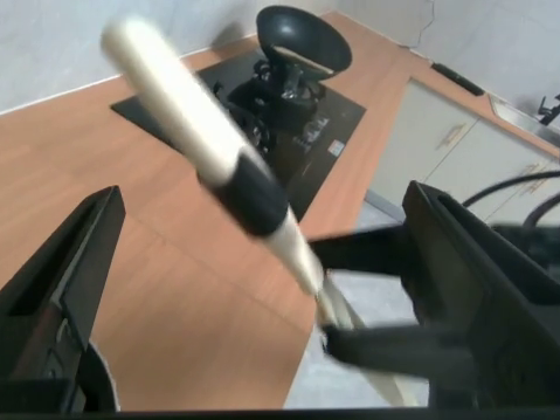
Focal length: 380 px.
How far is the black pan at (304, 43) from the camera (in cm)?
101.8
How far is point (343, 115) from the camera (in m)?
1.05
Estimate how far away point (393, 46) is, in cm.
190.4
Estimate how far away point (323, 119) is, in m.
0.98
